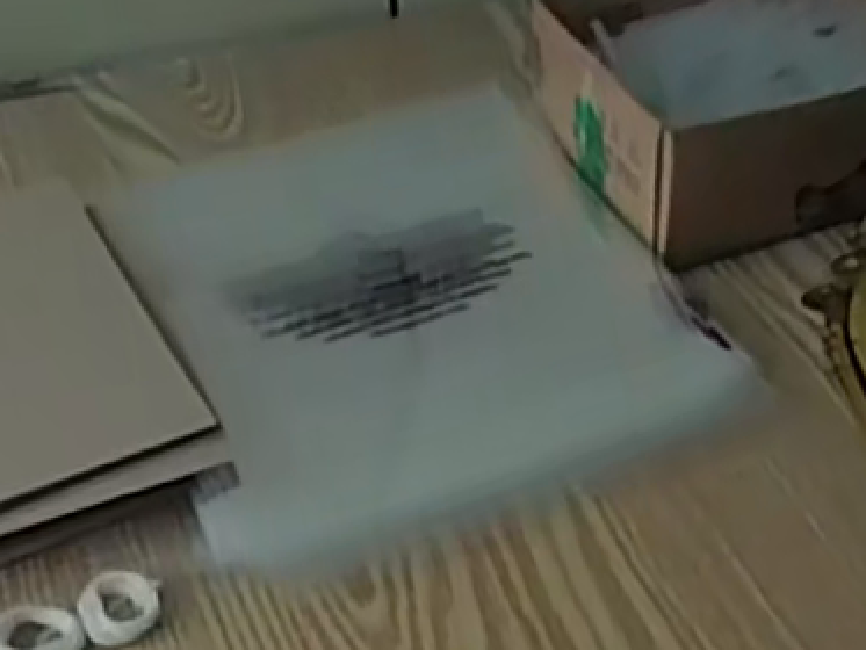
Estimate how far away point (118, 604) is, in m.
0.428
